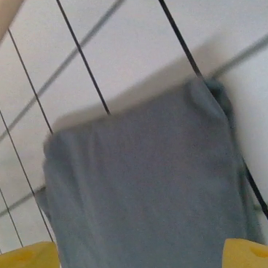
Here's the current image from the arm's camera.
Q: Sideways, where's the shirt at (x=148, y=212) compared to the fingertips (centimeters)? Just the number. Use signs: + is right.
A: 1.0
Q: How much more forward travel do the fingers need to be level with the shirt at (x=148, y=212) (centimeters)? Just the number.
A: 12.5
